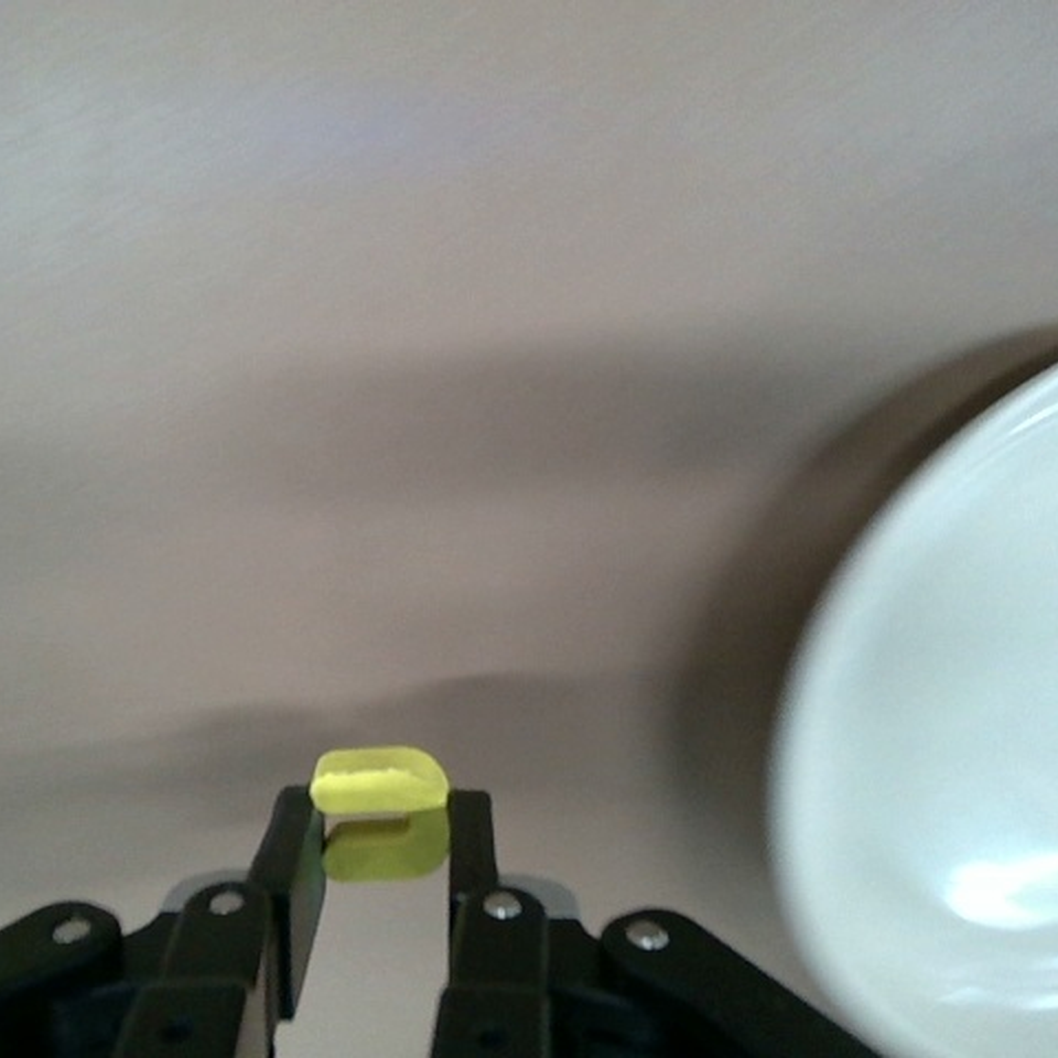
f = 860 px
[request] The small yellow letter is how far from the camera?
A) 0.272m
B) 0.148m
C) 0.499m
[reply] B) 0.148m
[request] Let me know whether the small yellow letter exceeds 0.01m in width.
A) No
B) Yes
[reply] B) Yes
